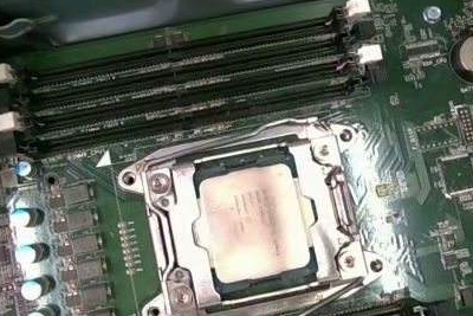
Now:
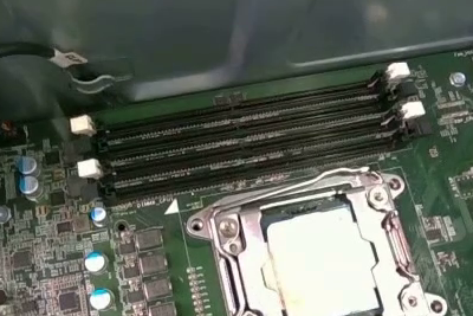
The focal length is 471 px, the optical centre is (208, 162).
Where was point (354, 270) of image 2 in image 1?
[290, 228]
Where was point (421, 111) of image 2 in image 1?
[378, 56]
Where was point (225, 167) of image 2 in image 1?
[161, 116]
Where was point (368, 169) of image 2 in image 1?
[317, 119]
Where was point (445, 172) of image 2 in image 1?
[404, 122]
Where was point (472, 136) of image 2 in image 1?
[440, 81]
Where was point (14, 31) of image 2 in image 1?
out of view
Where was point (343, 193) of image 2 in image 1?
[286, 146]
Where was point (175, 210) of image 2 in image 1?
[107, 162]
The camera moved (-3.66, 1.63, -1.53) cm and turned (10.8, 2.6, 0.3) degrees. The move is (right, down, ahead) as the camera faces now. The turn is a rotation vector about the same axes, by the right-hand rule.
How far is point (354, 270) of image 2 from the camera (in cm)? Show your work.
In image 1: (290, 228)
Lens distortion: small
Corrected for the turn = (290, 228) rotated by (-10.8, -2.6, -0.3) degrees = (272, 321)
Shift in x = 272 − 354 = -82 px
Pixels from centre = 272 − 208 = 64 px
Depth = (focal length × move right − pixels from centre × move ahead) / shift = (471 × (-3.66) − 64 × (-1.53)) / (-82) = (-1723.86 − (-97.92)) / (-82) = -1625.94 / (-82) = 19.8 cm
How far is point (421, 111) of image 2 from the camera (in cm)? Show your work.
In image 1: (378, 56)
Lens distortion: small
Corrected for the turn = (378, 56) rotated by (-10.8, -2.6, -0.3) degrees = (350, 147)
Shift in x = 350 − 421 = -71 px
Pixels from centre = 350 − 208 = 142 px
Depth = (focal length × move right − pixels from centre × move ahead) / shift = (471 × (-3.66) − 142 × (-1.53)) / (-71) = (-1723.86 − (-217.26)) / (-71) = -1506.6 / (-71) = 21.2 cm
